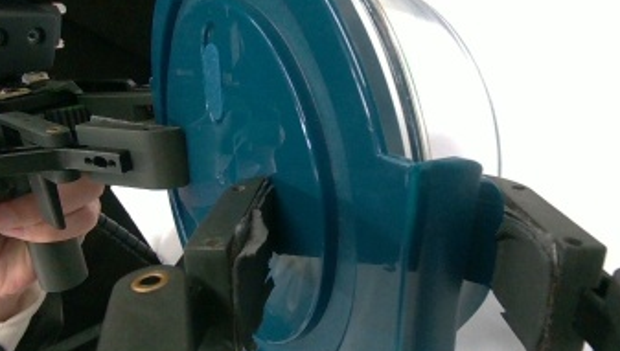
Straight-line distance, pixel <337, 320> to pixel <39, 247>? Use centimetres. Roughly 20.6 cm.
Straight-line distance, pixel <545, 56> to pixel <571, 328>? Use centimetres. Roughly 13.8 cm.
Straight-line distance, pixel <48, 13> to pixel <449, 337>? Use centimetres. Roughly 22.7 cm.
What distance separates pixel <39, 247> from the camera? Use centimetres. The depth is 22.9 cm.
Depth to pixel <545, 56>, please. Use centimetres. Depth: 16.5 cm.
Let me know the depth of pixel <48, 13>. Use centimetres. The depth is 20.3 cm.
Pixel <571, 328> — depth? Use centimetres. Depth: 6.6 cm.
